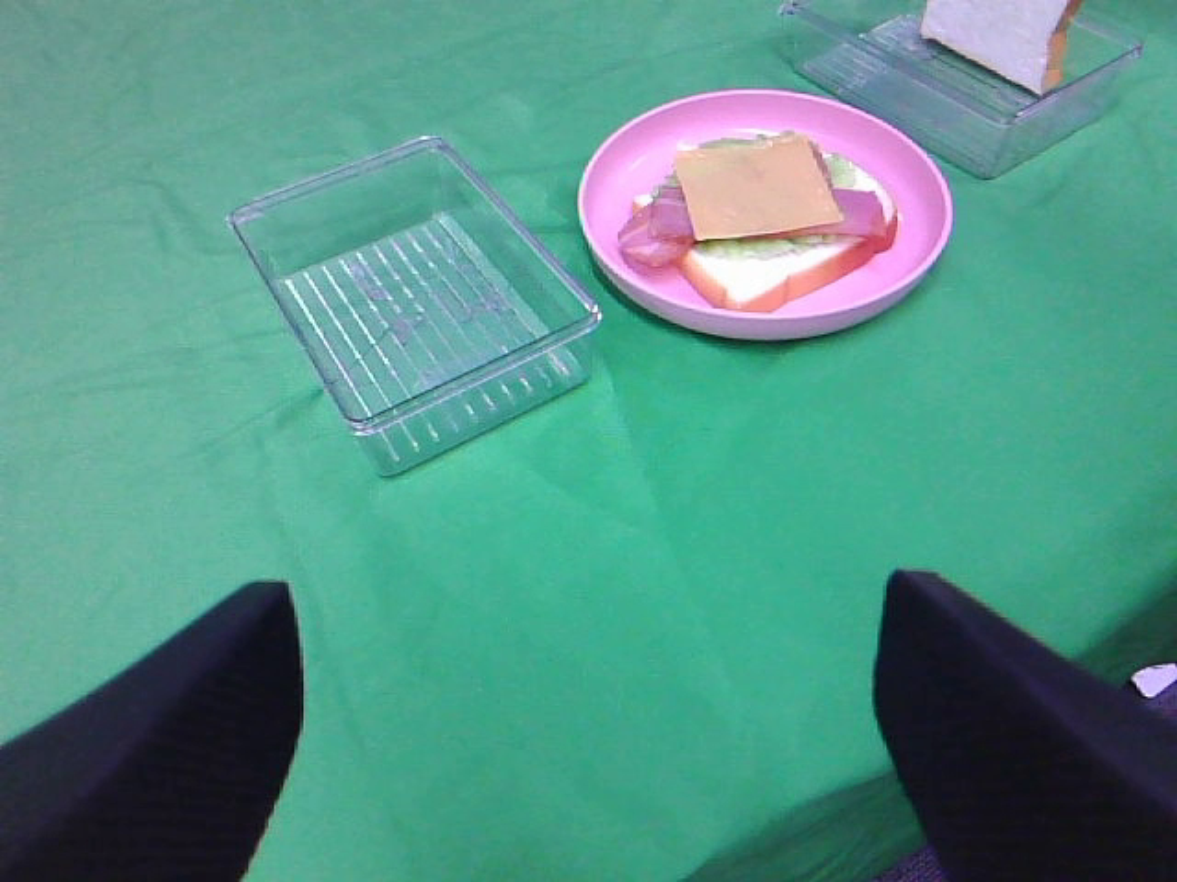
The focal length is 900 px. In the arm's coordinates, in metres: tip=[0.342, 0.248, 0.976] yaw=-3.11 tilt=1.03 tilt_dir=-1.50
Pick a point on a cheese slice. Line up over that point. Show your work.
Cheese slice: at (765, 184)
Going straight down, the gripper lands: below the picture
Gap right in the picture ~ 0.095 m
Gap up in the picture ~ 0.371 m
Picture right, in the arm's axes = (cos(yaw), sin(yaw)) = (cos(-3.11), sin(-3.11)) = (-1.000, -0.032)
Picture up, in the arm's axes = (-sin(yaw), cos(yaw)) = (0.032, -1.000)
Move = gap right * picture right + gap up * picture up = 0.095 * (-1.000, -0.032) + 0.371 * (0.032, -1.000) = (-0.083, -0.374) m
New position = tip + move = (0.342, 0.248) + (-0.083, -0.374) = (0.259, -0.126) m
Distance to move = sqrt((-0.083)**2 + (-0.374)**2) = 0.383 m
Lined up before the move (within 0.02 m)? 0.383 >= 0.02, so no
